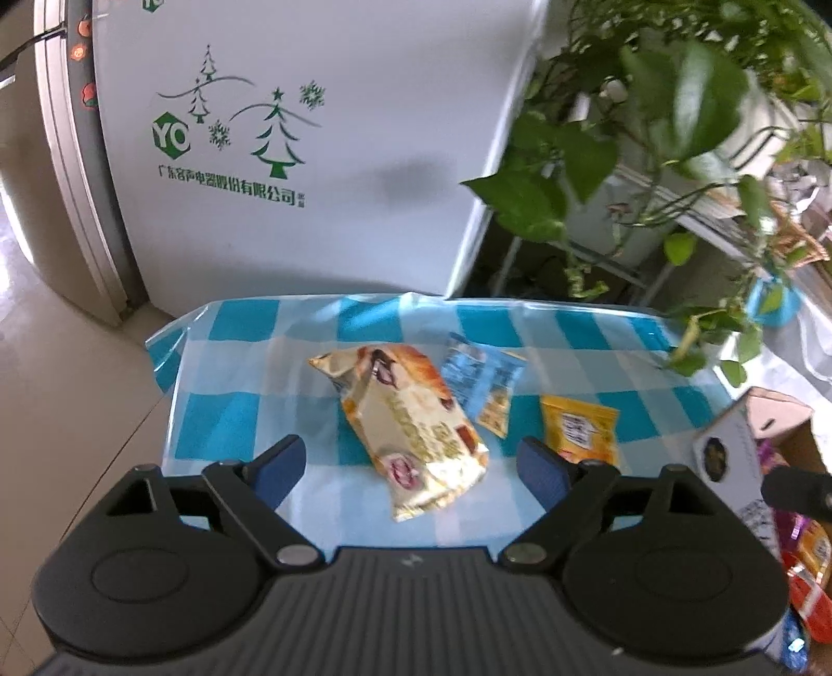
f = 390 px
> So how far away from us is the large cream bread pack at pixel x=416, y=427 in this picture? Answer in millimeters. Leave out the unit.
210
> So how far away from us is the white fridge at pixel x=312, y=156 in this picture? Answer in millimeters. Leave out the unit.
296
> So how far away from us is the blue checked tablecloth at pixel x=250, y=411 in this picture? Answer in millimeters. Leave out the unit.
248
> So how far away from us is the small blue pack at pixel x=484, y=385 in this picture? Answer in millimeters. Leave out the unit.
280
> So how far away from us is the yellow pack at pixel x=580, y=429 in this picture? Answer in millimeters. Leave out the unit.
269
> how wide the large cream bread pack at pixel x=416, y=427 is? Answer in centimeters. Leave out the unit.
6.1
